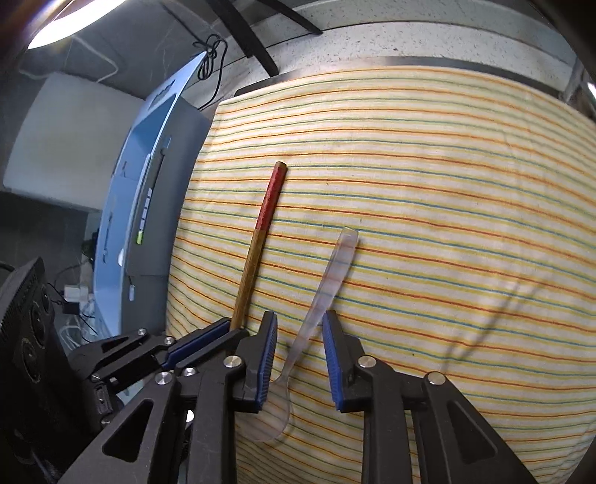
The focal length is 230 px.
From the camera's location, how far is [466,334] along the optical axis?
84mm

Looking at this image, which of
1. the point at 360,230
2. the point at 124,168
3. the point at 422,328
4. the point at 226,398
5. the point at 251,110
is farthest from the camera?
the point at 124,168

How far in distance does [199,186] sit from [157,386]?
0.169 metres

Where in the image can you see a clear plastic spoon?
[316,316]

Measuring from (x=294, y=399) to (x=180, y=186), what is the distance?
204 millimetres

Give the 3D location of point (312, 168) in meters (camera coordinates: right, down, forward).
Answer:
(0.008, -0.056, 0.135)

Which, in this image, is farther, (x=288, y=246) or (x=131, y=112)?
(x=131, y=112)

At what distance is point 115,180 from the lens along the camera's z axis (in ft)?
0.796

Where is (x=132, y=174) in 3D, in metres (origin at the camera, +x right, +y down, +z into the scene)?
(-0.253, -0.127, 0.264)

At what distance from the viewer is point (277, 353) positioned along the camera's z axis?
0.438 ft

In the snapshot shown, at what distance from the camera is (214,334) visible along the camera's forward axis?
13.8 centimetres

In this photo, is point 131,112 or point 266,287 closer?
point 266,287

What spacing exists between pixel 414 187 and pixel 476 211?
3.6cm

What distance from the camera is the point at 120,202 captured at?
10.17 inches

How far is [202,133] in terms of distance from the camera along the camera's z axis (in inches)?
7.70

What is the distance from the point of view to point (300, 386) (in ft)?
0.408

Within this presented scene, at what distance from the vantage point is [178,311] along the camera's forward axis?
7.28 inches

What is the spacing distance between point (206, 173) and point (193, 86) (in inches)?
12.53
